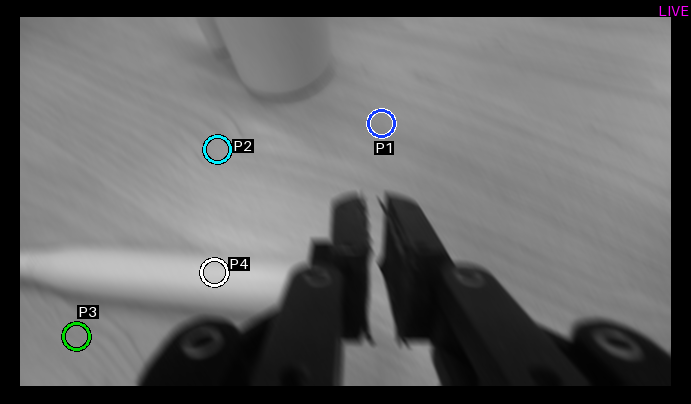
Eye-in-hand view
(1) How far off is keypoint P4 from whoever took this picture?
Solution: I'd estimate 0.148 m.
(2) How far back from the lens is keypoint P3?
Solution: Estimated at 0.158 m.
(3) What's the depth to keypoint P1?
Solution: I'd estimate 0.215 m.
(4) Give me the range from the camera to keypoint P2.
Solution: That's 0.214 m.
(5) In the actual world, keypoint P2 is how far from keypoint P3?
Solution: Straight line: 0.121 m.
